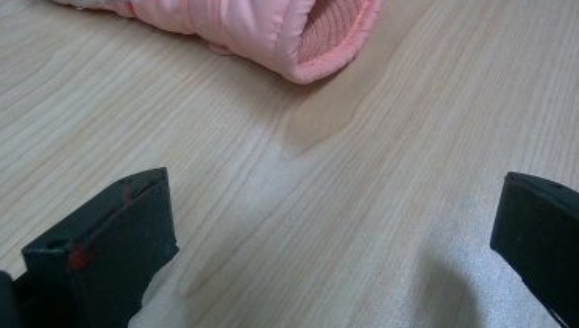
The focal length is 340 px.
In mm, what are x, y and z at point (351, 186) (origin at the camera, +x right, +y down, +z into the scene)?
(22, 8, 119)

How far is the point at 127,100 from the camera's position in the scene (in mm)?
148

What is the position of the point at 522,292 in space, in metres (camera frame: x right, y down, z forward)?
(0.069, 0.038, 0.096)

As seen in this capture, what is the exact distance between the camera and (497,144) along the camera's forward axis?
0.127 meters

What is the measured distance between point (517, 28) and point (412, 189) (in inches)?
4.51

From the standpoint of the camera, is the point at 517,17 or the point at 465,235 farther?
the point at 517,17

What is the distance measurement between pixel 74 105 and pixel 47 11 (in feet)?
0.266

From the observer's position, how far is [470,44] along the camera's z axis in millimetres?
160

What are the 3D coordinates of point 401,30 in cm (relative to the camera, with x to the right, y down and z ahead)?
(5.6, -6.6, 16.8)

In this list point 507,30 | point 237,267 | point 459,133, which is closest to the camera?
point 237,267

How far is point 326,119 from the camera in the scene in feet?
0.451

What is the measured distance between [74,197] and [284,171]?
0.076m

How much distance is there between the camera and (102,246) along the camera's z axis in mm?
65

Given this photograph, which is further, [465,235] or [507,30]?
[507,30]

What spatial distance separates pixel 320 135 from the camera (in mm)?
133

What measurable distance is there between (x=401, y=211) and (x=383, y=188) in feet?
0.034

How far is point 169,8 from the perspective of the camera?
15.3 centimetres

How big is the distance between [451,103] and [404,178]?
0.045 m

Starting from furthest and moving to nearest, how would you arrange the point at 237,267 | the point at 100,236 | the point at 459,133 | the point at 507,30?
the point at 507,30
the point at 459,133
the point at 237,267
the point at 100,236

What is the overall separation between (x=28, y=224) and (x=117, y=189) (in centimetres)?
6.6

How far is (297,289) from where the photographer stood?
0.100m

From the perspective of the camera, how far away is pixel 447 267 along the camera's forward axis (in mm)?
102
